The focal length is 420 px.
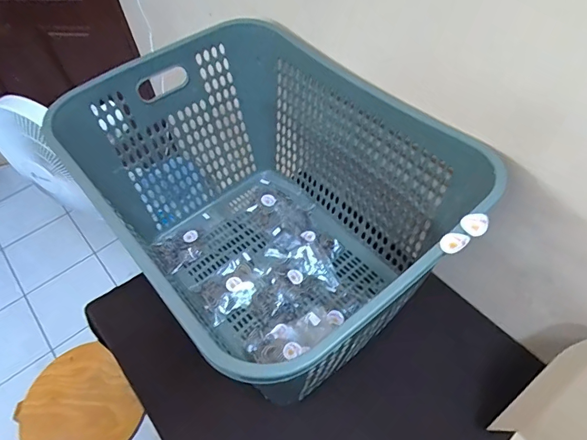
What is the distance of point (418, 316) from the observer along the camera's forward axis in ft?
2.382

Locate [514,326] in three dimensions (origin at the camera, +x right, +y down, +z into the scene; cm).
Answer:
(36.6, 17.7, 70.0)

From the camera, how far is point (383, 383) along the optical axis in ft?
2.311

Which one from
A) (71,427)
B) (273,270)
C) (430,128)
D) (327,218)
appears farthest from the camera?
(71,427)

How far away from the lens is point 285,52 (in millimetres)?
750

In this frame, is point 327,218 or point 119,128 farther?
point 327,218

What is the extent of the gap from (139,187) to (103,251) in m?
1.229

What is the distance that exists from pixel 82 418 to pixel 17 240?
4.560 feet

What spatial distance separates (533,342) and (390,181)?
0.348m

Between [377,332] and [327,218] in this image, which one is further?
[327,218]

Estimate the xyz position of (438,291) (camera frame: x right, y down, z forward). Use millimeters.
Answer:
(251, 124, 729)

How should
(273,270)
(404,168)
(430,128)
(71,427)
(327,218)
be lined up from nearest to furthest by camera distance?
(430,128), (404,168), (273,270), (327,218), (71,427)

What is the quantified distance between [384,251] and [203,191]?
0.415m

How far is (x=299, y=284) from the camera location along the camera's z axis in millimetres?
779

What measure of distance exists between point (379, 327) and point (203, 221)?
0.426m

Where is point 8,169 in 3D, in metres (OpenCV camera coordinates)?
(-1.481, -0.262, 2.197)

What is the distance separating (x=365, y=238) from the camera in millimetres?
852

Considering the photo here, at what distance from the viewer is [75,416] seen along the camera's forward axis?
1002 millimetres

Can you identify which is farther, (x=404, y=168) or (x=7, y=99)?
(x=7, y=99)

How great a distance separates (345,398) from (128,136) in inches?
23.12

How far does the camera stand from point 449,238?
0.451m

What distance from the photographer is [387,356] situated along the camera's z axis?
713 millimetres

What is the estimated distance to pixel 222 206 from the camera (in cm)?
93.1
